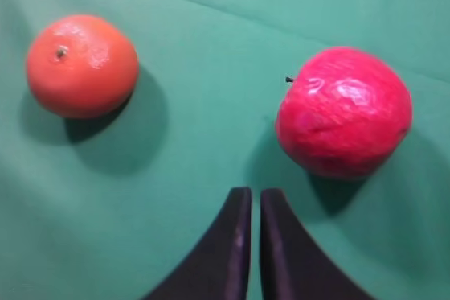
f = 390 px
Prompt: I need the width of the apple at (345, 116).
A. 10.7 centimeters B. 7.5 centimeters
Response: B. 7.5 centimeters

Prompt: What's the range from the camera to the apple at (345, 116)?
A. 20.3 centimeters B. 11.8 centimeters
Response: A. 20.3 centimeters

